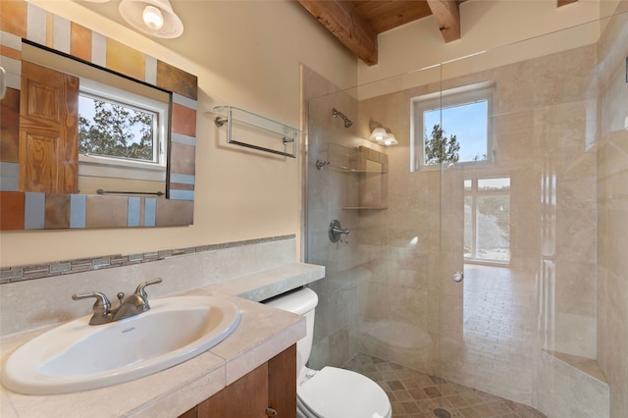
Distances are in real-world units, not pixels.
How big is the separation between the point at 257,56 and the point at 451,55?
1.55 m

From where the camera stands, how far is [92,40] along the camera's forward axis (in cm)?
93

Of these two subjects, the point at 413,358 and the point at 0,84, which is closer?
the point at 0,84

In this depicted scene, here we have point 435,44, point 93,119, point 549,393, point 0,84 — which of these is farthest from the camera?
point 435,44

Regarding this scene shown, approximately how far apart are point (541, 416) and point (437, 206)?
137cm

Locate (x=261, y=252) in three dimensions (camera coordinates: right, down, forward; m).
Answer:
(-0.29, 0.24, 1.55)

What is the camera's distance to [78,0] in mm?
915

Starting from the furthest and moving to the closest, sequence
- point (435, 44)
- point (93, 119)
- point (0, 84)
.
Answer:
1. point (435, 44)
2. point (93, 119)
3. point (0, 84)

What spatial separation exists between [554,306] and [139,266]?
2208 millimetres

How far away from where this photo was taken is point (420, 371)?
199 cm

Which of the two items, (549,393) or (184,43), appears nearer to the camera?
(184,43)

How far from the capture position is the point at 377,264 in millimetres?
2141

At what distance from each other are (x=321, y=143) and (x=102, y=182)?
1.38 meters

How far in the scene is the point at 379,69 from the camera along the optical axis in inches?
97.9

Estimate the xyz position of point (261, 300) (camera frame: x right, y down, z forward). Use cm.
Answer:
(-24, 43, 130)

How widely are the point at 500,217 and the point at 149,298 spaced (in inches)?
78.4

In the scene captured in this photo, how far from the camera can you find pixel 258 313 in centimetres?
93

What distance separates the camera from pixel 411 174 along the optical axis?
200 centimetres

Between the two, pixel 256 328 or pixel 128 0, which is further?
pixel 128 0

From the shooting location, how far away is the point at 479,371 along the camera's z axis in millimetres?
1849

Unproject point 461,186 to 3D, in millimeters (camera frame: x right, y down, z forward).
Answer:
(995, -149, 1881)

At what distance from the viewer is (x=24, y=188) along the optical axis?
795 mm

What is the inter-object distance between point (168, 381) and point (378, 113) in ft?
6.53
